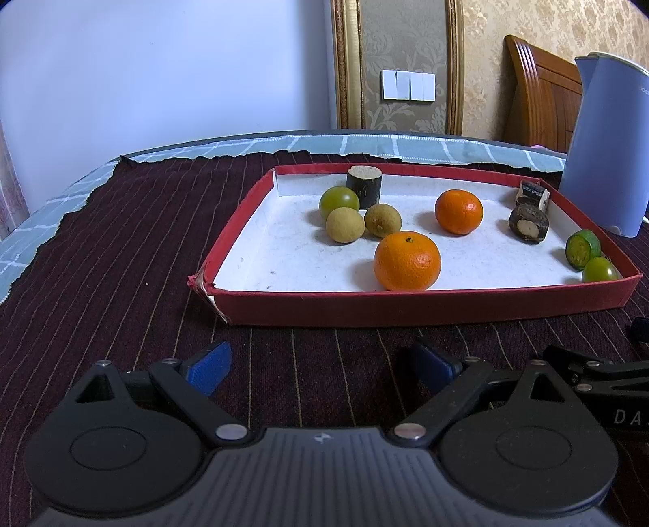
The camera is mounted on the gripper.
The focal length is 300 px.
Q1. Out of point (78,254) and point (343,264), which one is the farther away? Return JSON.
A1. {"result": "point (78,254)"}

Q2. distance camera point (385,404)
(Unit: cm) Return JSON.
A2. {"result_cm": 13.3}

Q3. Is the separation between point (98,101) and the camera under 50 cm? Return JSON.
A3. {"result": false}

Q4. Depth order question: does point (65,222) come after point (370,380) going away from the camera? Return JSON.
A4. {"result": true}

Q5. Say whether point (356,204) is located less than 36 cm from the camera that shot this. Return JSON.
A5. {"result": true}

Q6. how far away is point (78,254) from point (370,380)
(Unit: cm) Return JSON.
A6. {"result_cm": 32.9}

